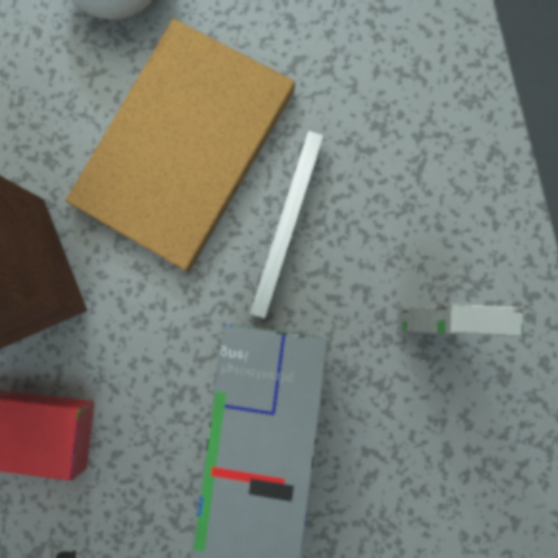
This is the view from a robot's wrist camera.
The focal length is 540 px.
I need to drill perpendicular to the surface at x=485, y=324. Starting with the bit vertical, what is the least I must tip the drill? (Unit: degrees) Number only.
1
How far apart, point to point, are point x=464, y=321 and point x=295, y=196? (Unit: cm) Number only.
12.3
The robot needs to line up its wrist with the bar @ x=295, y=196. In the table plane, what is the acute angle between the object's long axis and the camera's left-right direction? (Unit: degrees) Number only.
72
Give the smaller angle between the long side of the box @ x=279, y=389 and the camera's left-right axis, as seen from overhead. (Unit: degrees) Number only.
82
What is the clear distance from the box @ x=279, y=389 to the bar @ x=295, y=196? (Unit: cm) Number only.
0.6
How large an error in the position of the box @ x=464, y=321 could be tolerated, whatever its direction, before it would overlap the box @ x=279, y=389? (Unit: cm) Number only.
4.5
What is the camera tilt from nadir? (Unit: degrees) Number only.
5
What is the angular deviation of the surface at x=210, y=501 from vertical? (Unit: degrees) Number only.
90
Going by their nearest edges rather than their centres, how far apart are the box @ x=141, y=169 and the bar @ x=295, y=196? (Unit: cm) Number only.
2.2
